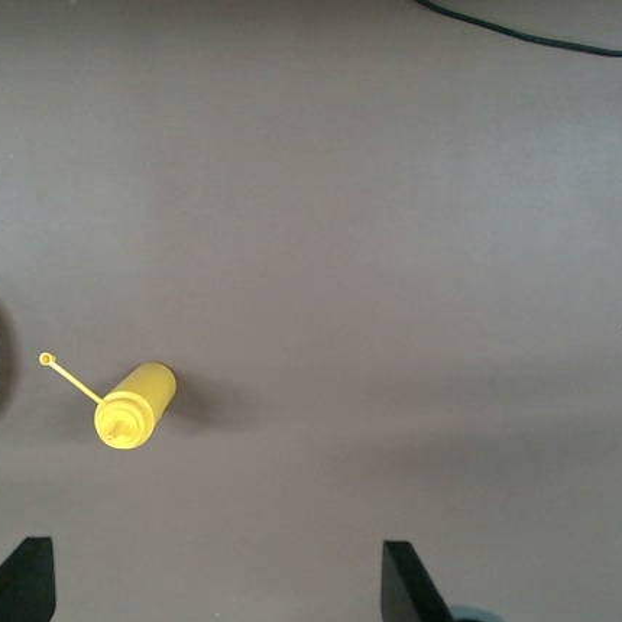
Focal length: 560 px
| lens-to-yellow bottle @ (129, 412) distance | 17.0 in |
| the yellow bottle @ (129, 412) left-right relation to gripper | left |
